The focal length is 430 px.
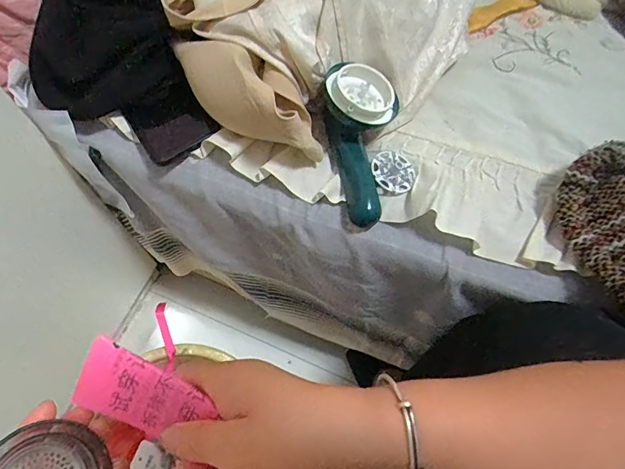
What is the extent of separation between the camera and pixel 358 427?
0.23 meters

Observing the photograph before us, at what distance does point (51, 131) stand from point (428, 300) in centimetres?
44.4

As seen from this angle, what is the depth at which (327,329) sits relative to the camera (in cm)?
67.1

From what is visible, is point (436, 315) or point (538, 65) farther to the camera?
point (538, 65)

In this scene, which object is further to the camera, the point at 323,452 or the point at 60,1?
the point at 60,1

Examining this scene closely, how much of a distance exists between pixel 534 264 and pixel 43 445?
15.66 inches

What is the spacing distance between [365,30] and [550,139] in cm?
22.8

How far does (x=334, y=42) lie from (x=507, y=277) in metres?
0.28

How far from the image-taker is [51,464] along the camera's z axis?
26.5 cm

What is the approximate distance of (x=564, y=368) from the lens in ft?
0.90

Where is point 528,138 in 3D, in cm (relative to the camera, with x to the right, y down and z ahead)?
(22.7, -10.2, 46.9)

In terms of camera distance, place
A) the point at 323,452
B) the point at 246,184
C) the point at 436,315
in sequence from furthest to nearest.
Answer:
the point at 436,315 > the point at 246,184 > the point at 323,452

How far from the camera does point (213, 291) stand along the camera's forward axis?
80.7cm

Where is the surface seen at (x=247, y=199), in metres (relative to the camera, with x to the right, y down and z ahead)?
(-0.068, -0.036, 0.441)

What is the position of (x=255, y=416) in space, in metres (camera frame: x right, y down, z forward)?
(-0.032, 0.100, 0.236)

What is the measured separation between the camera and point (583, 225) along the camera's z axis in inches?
15.15

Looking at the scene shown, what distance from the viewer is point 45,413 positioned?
0.27 metres

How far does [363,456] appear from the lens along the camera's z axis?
0.23m

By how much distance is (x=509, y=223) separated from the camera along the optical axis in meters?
0.41

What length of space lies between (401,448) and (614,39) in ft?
2.31

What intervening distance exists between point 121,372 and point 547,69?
57.9 cm

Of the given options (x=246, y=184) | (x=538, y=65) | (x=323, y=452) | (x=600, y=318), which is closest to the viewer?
(x=323, y=452)
